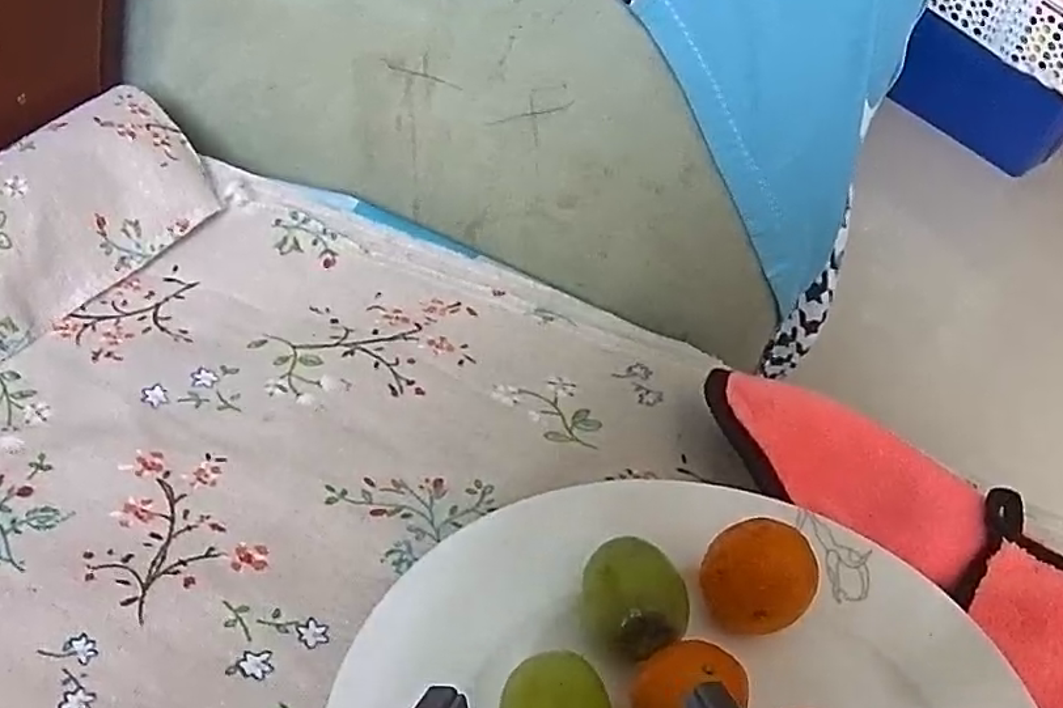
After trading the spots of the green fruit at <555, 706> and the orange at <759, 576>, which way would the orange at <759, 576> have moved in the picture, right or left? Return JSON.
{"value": "left"}
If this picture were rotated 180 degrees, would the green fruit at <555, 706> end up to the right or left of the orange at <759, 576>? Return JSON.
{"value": "right"}
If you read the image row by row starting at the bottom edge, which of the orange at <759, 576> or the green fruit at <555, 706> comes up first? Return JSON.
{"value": "the green fruit"}
